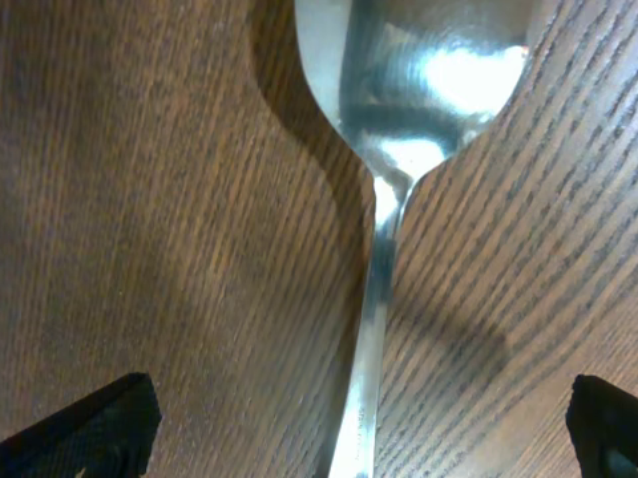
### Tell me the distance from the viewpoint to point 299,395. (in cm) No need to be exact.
roughly 12 cm

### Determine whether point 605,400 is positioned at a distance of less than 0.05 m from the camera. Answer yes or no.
no

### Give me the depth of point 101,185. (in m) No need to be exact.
roughly 0.10 m

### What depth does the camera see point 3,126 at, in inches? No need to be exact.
roughly 4 in

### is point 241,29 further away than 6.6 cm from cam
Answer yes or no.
yes

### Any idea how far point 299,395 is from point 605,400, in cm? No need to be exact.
roughly 7 cm

